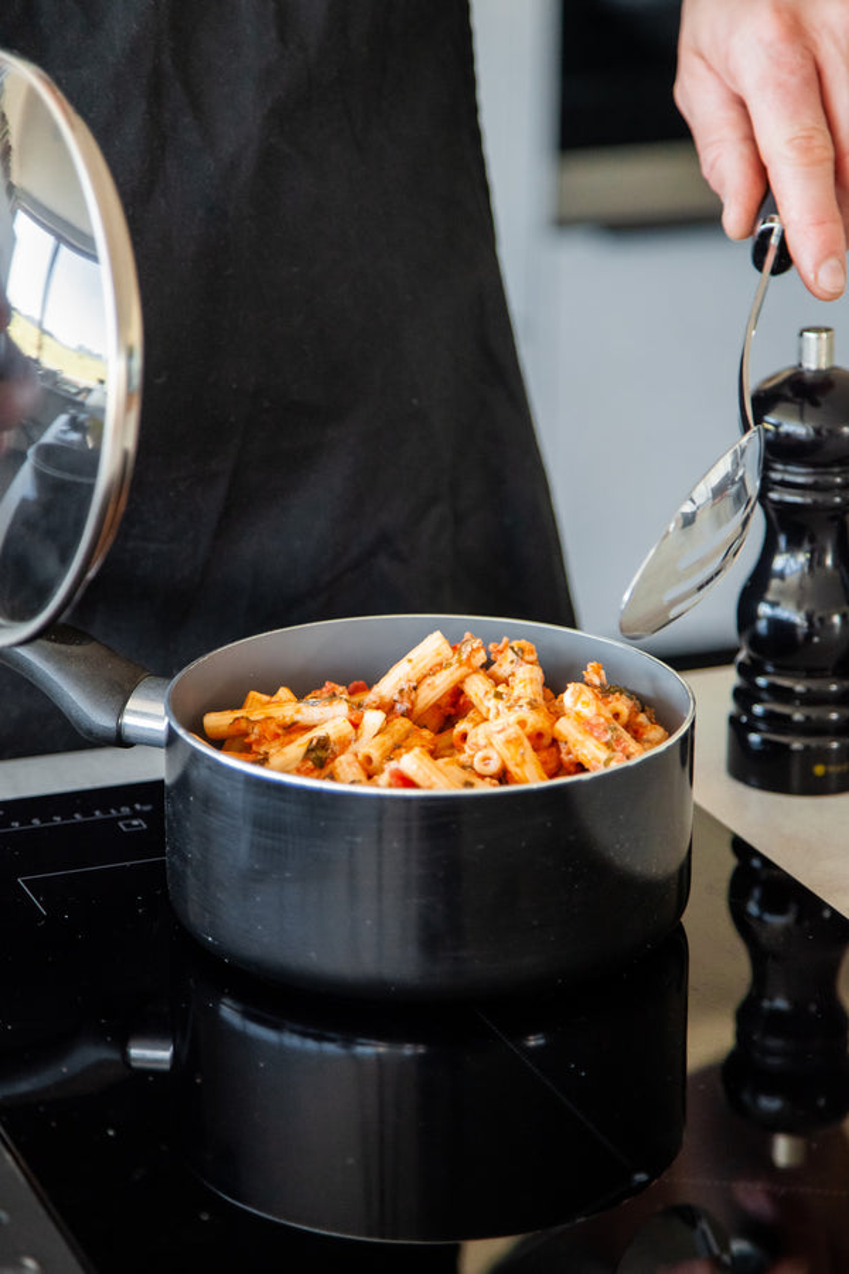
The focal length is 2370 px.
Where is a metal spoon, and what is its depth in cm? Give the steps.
Location: (713, 493)
Opposite edges: (658, 629), (769, 196)
Span in the image = √((769 − 658)² + (629 − 196)²) = 447 px
Physical span ≈ 18.8 cm
Depth = focal length × physical span / span in the image = 2370 × 18.8 / 447 = 99.7 cm
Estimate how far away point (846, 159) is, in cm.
102.7
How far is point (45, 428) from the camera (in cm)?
77.9
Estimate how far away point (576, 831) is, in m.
0.80
